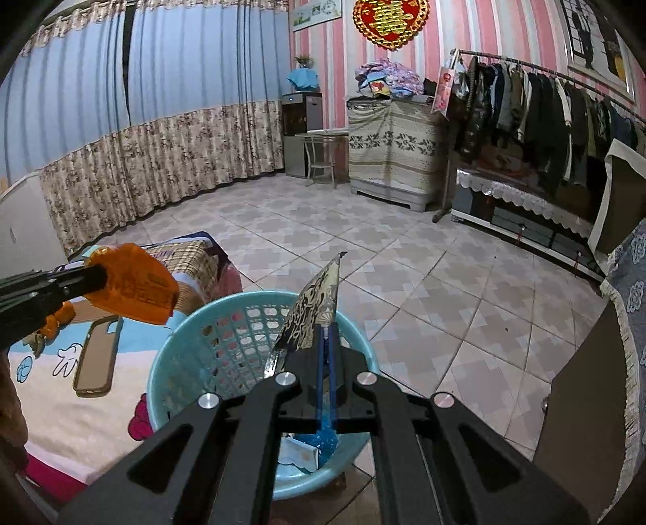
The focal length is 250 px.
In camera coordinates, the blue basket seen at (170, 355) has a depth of 0.8 feet.
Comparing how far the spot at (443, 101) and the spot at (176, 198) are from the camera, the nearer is the spot at (443, 101).
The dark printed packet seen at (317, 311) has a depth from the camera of 0.5 feet.
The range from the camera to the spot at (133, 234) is 5.7 feet.
